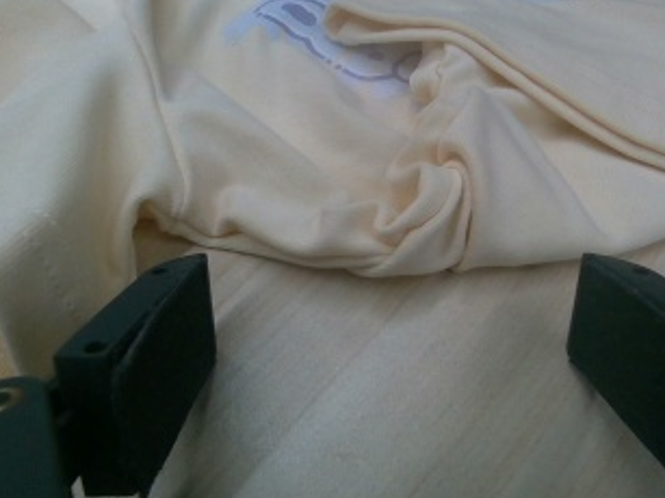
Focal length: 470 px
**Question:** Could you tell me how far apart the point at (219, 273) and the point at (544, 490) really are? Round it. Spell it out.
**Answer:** Eight centimetres

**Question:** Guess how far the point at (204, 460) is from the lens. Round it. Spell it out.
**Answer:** Nine centimetres

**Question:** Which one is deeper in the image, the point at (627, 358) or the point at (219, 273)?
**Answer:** The point at (219, 273)

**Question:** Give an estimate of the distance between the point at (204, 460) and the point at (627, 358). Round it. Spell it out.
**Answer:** Eight centimetres

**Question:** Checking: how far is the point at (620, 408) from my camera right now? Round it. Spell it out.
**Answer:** Eight centimetres

